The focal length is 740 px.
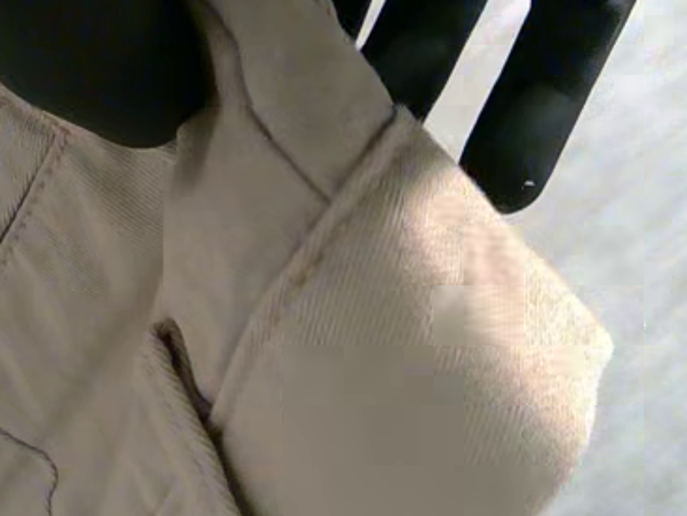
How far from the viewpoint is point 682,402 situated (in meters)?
0.624

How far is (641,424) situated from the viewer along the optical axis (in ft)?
1.994

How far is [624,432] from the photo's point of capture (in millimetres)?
602

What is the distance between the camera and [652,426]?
610mm

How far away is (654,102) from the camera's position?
723 mm

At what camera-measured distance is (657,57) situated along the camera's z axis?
744 millimetres

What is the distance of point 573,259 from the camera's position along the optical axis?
0.642 meters

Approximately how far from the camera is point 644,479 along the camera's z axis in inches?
23.38

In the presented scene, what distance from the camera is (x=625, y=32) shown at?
2.446 feet
